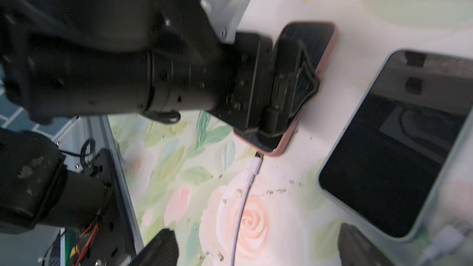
What is the depth gap between the gripper fingertips and the plug at [255, 169], along the approach direction only? Give it in cm.
11.7 cm

